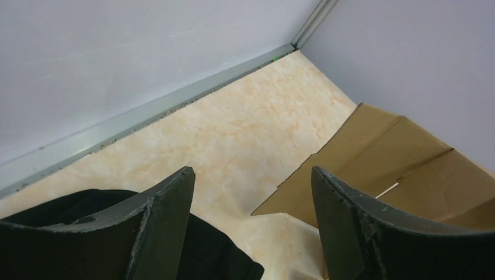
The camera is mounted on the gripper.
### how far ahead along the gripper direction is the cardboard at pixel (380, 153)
Close to 2.6 in.

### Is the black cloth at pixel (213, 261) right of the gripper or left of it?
I'd say left.

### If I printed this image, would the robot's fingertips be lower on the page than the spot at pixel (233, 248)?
No.

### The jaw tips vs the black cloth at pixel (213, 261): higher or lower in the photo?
The jaw tips are higher in the photo.

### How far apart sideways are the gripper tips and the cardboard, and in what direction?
4.9 in right, roughly.

